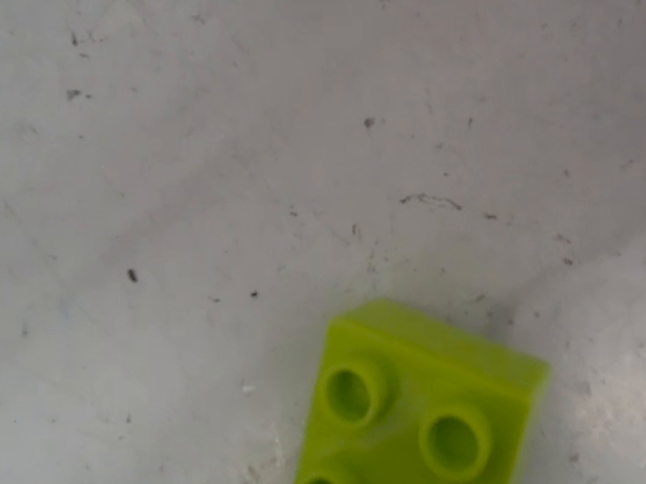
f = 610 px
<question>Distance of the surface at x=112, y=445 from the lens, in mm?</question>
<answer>about 123 millimeters</answer>
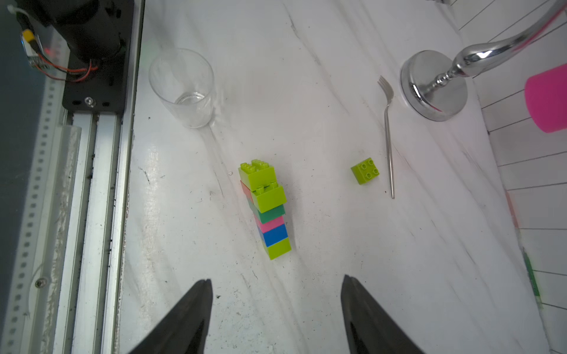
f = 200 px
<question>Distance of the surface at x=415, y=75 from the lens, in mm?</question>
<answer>about 403 millimeters</answer>
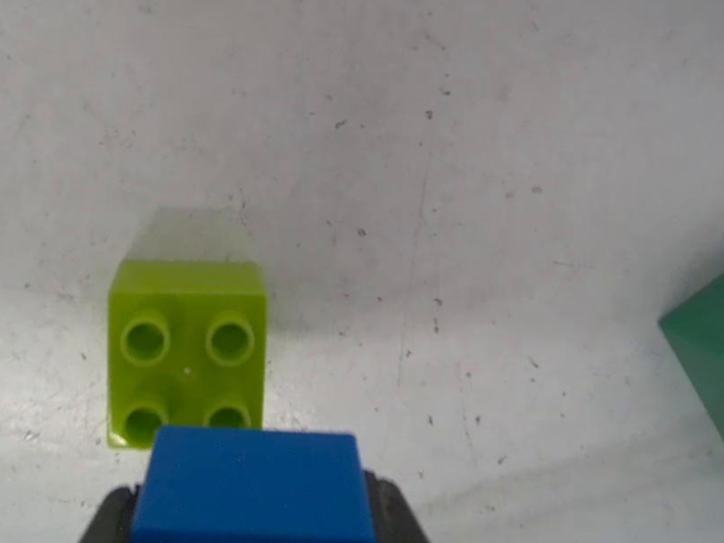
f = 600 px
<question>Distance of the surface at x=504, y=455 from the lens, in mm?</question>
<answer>about 167 millimeters</answer>
